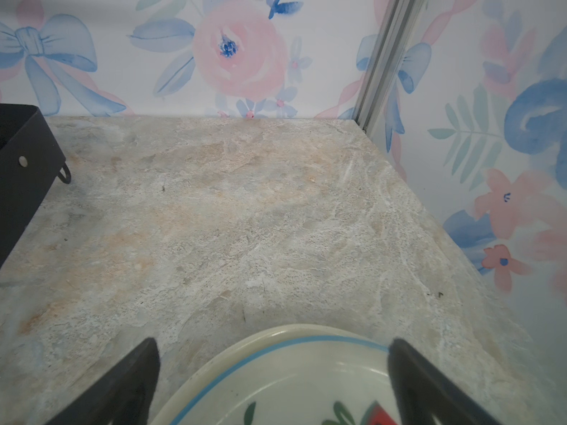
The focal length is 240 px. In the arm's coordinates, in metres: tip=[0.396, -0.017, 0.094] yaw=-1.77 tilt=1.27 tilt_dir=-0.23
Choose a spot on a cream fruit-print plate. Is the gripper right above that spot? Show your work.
Cream fruit-print plate: pixel (283, 375)
Spot straight below the gripper: (261, 391)
Gap right in the image ~ 0.013 m
Gap up in the image ~ 0.007 m
Image right, in the arm's axes = (cos(yaw), sin(yaw)) = (cos(-1.77), sin(-1.77)) = (-0.198, -0.980)
Image up, in the arm's axes = (-sin(yaw), cos(yaw)) = (0.980, -0.198)
Move = gap right * image right + gap up * image up = 0.013 * (-0.198, -0.980) + 0.007 * (0.980, -0.198) = (0.004, -0.014) m
New position = tip + move = (0.396, -0.017) + (0.004, -0.014) = (0.400, -0.031) m
Length of the move = sqrt(0.004**2 + (-0.014)**2) = 0.015 m
Lined up (within 0.02 m)? 0.015 < 0.02, so yes
